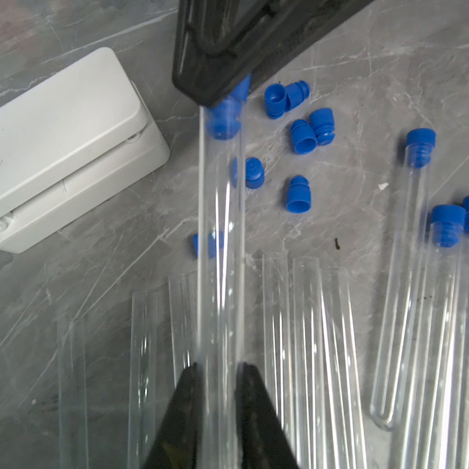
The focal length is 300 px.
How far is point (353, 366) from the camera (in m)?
0.163
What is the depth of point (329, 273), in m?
0.181
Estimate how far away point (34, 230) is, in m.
0.212
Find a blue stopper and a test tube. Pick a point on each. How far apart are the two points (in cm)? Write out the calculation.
Blue stopper: pixel (297, 190), depth ~ 18.6 cm
Test tube: pixel (413, 177), depth ~ 19.0 cm
Difference in the image plane ~ 7.5 cm
Depth difference = 19.0 - 18.6 = 0.4 cm
Straight-line distance = sqrt(difference in the image plane**2 + depth difference**2) = sqrt(7.5**2 + 0.4**2) = 7.5 cm
